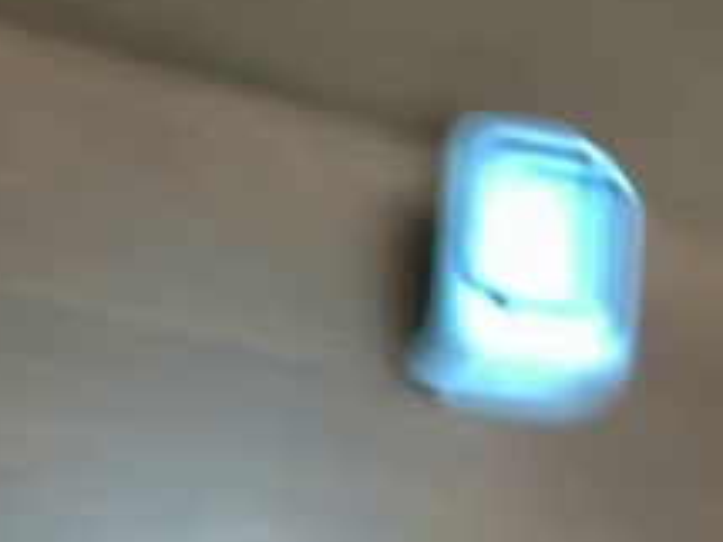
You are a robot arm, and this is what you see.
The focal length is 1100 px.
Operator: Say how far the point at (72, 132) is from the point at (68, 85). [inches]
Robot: 1.3 inches.
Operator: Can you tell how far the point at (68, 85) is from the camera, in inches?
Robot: 23.7 inches.
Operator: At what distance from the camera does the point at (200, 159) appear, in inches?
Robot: 24.1 inches.
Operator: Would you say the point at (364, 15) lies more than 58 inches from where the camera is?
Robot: No.
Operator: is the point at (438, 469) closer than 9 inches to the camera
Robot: No.
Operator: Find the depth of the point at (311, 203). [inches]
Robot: 24.8 inches.
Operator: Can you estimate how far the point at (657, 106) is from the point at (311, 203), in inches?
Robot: 7.9 inches.
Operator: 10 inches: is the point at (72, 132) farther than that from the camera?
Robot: Yes.
